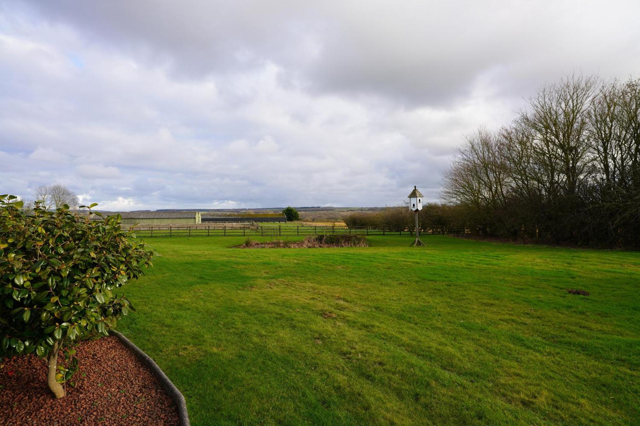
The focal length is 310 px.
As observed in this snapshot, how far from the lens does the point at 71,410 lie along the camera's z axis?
10.4ft

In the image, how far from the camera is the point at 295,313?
260 inches

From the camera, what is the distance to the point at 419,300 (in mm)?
7613

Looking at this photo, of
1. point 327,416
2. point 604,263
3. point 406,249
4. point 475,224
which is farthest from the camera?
point 475,224

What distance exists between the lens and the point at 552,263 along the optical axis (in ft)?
42.0

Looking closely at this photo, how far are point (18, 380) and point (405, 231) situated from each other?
137 ft

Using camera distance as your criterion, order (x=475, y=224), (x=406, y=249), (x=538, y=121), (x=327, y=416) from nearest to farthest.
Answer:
1. (x=327, y=416)
2. (x=406, y=249)
3. (x=538, y=121)
4. (x=475, y=224)

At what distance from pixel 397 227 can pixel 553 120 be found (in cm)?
2133

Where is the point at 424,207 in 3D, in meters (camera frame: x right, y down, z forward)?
(13.89, -0.68, 41.47)

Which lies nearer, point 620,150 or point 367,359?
point 367,359

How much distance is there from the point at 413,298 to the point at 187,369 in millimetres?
5503

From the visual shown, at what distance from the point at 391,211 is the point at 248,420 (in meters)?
42.2

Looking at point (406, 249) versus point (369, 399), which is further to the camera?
point (406, 249)

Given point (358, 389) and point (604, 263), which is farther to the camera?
point (604, 263)

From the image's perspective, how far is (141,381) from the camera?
3732 millimetres

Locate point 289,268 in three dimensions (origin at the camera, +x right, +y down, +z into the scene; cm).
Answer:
(-117, 212, 1200)

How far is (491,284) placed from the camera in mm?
9070

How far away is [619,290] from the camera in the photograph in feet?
27.1

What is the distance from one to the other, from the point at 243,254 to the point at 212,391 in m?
12.5

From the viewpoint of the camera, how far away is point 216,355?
4629 mm

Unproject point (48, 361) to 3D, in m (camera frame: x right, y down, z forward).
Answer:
(-2.91, 1.60, 3.36)

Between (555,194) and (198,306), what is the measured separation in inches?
1038

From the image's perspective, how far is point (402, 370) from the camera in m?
4.21
